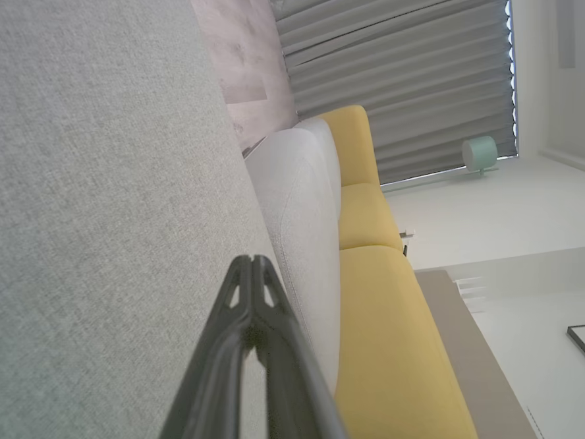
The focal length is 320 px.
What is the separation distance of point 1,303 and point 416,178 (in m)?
3.972

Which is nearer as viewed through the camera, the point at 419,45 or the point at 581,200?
the point at 581,200

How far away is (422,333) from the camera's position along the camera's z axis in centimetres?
111.3

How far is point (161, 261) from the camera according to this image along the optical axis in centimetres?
17.1

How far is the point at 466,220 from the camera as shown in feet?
8.241

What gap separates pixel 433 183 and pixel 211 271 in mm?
3585

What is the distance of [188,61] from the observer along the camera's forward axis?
27.7 cm

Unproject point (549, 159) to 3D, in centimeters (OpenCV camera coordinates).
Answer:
(242.3, -56.1, 334.4)

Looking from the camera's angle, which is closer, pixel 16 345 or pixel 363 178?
pixel 16 345

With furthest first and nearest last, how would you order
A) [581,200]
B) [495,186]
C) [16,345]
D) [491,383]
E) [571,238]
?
[495,186], [581,200], [571,238], [491,383], [16,345]

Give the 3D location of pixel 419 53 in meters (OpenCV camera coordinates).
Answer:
(1.215, -1.604, 3.345)

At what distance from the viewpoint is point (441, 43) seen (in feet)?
10.824

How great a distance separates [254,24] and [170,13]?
242.0cm

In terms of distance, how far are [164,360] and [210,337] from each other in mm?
110

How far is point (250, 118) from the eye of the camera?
1.786m

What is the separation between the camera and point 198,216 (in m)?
0.222

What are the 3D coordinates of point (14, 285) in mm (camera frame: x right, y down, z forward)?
(-95, 22, 96)

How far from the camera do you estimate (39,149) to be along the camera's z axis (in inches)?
4.53

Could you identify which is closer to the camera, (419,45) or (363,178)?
(363,178)

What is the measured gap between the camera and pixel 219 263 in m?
0.236

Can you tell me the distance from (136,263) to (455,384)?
1.074 metres

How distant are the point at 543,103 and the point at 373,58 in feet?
5.409

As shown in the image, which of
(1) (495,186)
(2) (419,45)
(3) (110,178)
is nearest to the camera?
(3) (110,178)
